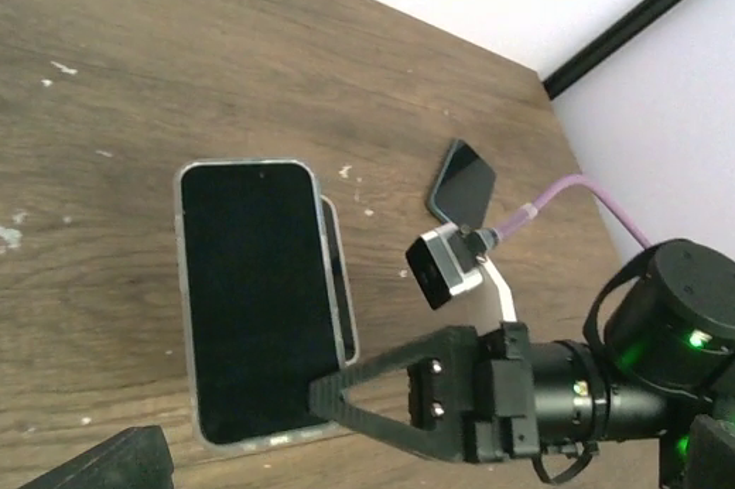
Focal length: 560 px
**Question:** fingers to the phone at (256, 281) how far
In centimetres, please.
**Answer:** approx 20.6 cm

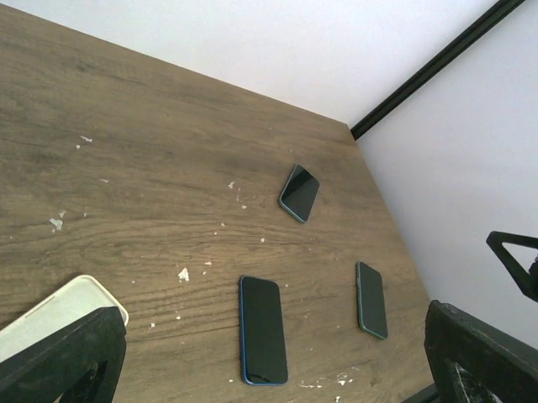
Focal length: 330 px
**Question:** fingers to the blue-edged phone at (264, 364) how far
In centimetres, please.
**Answer:** approx 38.4 cm

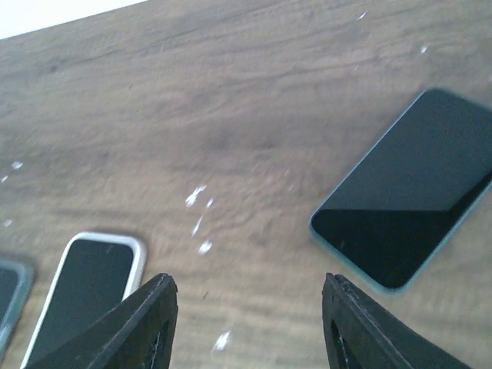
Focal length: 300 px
**Question:** fingers to the phone at (390, 215) how far
In centimetres, please.
**Answer:** approx 13.6 cm

